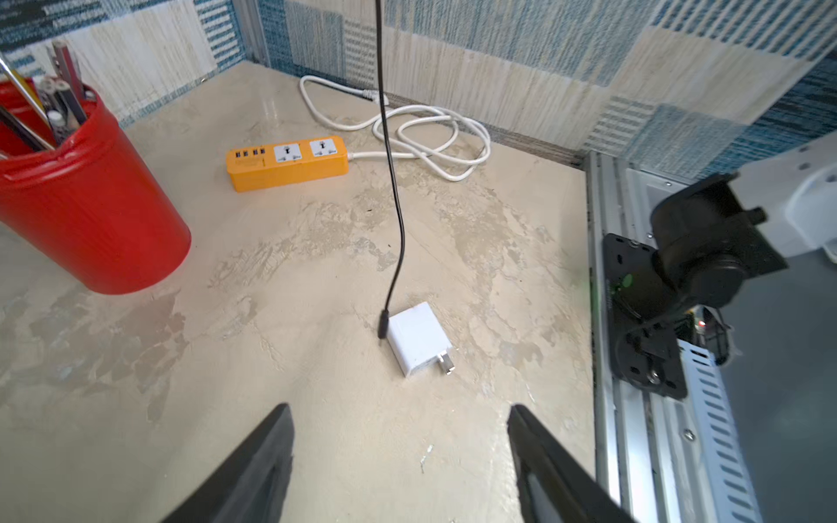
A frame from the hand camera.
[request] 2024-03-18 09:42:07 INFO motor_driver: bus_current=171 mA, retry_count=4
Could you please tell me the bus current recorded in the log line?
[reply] The recorded bus current is 171 mA.
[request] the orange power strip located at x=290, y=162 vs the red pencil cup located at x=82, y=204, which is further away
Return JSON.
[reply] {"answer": "orange power strip"}
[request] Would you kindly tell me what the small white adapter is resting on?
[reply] The pale tabletop.
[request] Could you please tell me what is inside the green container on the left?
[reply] The container is red; it holds pens or tools.
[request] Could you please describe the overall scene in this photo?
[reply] A pale, worn tabletop holds a red container of pens or tools, an orange power strip with a coiled white cord, and a small white plug adapter. A thin black cable hangs down in the middle, and two dark gripper fingers show at the bottom edge. On the right is a metal rail with part of a black and white mechanical arm, and a blue and white patterned surface runs along the back.
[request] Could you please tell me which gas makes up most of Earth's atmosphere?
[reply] Nitrogen makes up most of Earth's atmosphere.
